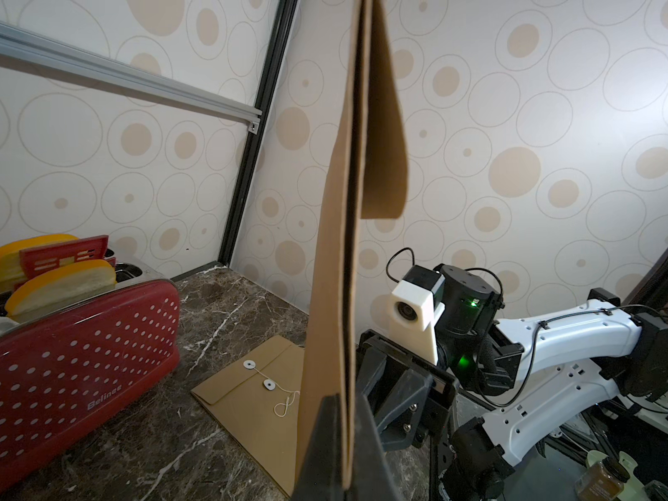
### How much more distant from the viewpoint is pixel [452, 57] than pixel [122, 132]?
~4.5 inches

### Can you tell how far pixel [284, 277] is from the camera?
~35.7 inches

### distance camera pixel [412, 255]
~28.9 inches

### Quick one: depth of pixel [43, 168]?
~17.2 inches

